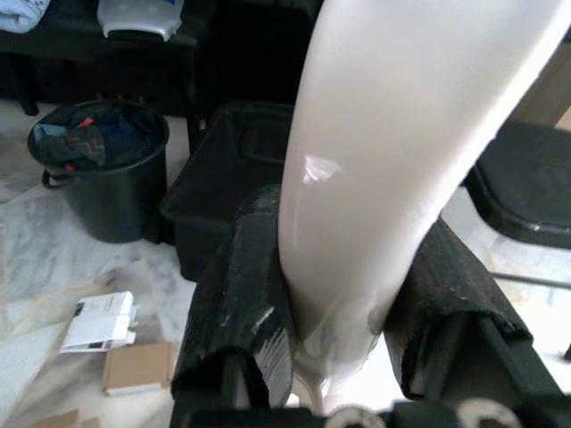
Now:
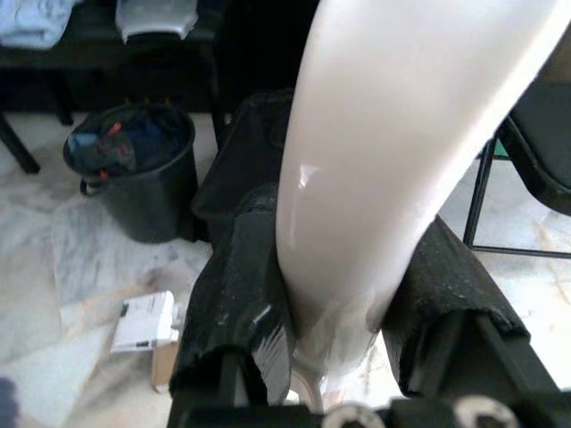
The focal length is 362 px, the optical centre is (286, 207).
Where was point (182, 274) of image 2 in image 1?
[143, 275]
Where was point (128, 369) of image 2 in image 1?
[77, 371]
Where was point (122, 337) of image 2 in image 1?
[74, 337]
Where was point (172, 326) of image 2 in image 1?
[129, 328]
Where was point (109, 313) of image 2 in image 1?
[61, 311]
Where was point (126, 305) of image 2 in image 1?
[81, 304]
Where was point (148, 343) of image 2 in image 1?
[102, 345]
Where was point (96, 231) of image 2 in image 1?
[55, 226]
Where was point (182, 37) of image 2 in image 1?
[165, 40]
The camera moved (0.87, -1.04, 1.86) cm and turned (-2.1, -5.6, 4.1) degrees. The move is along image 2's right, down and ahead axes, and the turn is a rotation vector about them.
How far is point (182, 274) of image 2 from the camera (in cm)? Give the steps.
Same point in image 1: (143, 275)
Lens distortion: small
Corrected for the turn = (143, 275) rotated by (2.1, 5.6, -4.1) degrees = (188, 268)
Parallax in x = 188 − 182 = 6 px, too small to triangulate
Depth by eye ≈ 89.9 cm
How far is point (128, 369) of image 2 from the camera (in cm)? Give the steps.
Same point in image 1: (77, 371)
Lens distortion: small
Corrected for the turn = (77, 371) rotated by (2.1, 5.6, -4.1) degrees = (135, 360)
Parallax in y = 360 − 369 = -9 px, too small to triangulate
Depth by eye ≈ 75.6 cm
